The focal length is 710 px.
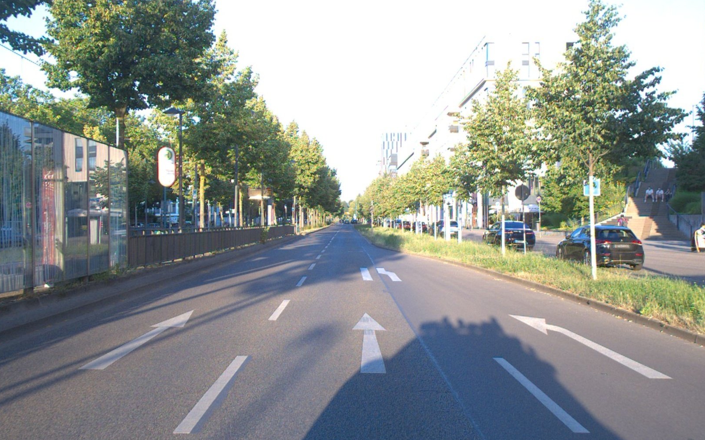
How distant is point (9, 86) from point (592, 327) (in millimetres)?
67642

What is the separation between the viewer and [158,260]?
18607 millimetres

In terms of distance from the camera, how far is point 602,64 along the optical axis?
1716cm

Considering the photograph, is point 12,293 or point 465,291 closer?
point 12,293

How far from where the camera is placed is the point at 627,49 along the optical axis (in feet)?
53.3

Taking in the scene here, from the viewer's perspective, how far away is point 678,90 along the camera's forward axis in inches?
697

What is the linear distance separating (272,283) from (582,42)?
31.0ft

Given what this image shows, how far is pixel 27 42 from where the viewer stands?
30.6ft

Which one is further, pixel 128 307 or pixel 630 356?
pixel 128 307

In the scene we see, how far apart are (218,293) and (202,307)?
252cm

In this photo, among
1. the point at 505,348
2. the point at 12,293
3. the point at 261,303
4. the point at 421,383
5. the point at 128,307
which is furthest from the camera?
the point at 261,303

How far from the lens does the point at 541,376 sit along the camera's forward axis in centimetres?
730

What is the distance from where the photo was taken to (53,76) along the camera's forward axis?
16998 mm

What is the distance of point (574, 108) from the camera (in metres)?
18.1

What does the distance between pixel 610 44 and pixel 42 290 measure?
1440 centimetres

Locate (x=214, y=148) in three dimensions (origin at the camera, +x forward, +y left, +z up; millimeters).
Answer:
(28539, 5585, 2752)

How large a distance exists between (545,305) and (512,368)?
657cm

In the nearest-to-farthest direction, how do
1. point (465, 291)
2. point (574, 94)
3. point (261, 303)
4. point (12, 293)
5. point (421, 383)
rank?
point (421, 383) < point (12, 293) < point (261, 303) < point (465, 291) < point (574, 94)

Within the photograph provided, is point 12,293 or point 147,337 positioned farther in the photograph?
point 12,293

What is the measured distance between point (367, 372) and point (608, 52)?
14.3 metres

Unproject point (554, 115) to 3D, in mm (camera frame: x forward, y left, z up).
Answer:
(18453, -5297, 2629)

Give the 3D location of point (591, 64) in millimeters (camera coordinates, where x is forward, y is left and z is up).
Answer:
(17311, -5890, 3641)

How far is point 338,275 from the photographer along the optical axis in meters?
21.1
